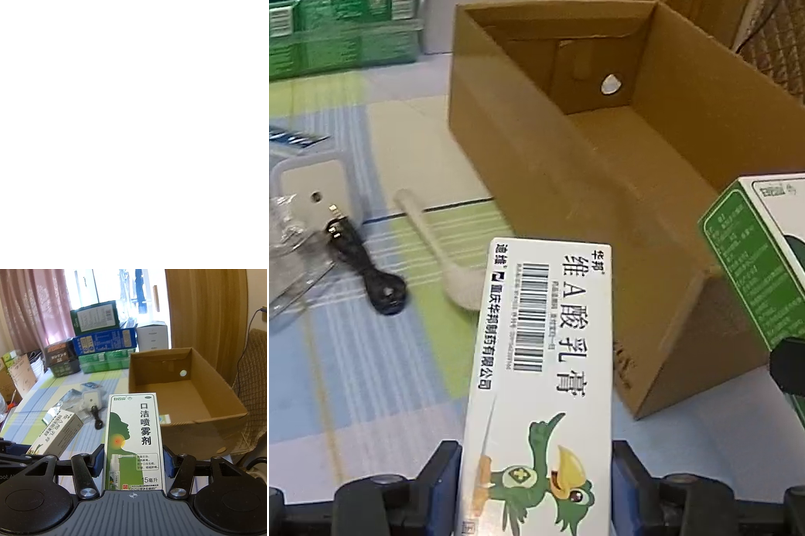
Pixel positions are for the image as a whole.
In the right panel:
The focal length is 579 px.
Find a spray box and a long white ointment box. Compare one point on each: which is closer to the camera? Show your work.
Spray box: at (804, 301), depth ≈ 18.1 cm
Long white ointment box: at (549, 362), depth ≈ 15.0 cm
Depths: 15.0 < 18.1
Answer: long white ointment box
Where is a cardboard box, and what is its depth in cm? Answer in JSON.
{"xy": [518, 146], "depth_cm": 38.0}
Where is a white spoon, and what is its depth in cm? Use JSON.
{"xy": [440, 255], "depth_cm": 40.4}
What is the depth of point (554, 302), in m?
0.161
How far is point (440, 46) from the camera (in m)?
0.601
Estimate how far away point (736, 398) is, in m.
0.364
